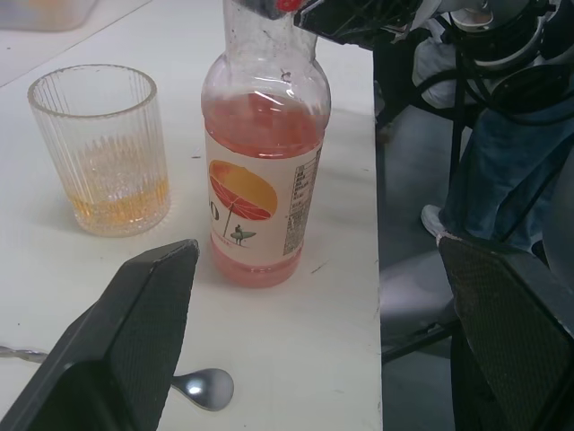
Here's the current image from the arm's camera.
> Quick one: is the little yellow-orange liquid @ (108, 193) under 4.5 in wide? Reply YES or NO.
YES
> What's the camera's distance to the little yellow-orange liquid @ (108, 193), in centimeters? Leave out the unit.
21.4
